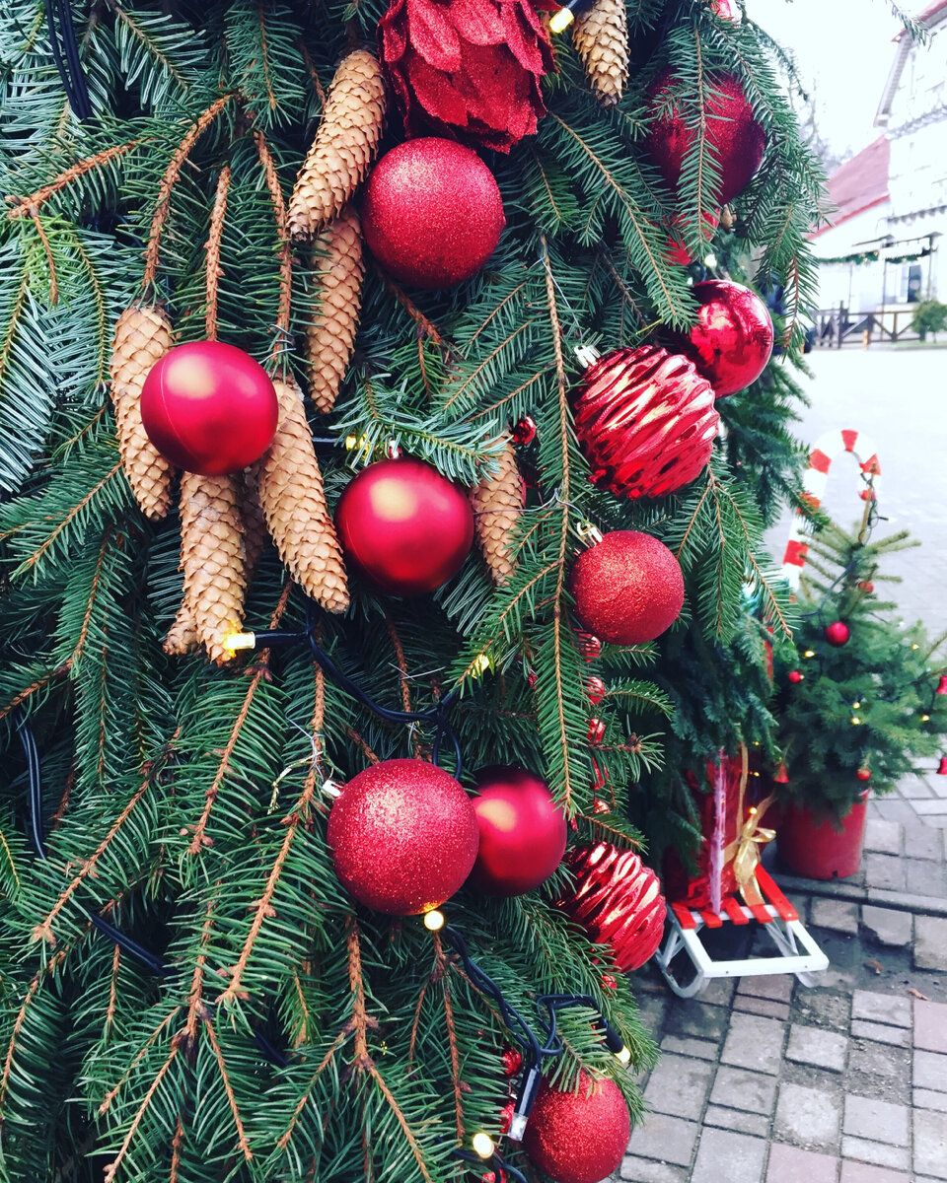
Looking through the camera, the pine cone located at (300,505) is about 25.2in away.
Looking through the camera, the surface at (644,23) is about 29.6in away.
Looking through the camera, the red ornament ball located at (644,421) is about 27.3in away.
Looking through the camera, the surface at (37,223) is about 24.7in away.
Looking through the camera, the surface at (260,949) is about 24.2in away.
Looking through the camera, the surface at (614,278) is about 29.9in away.
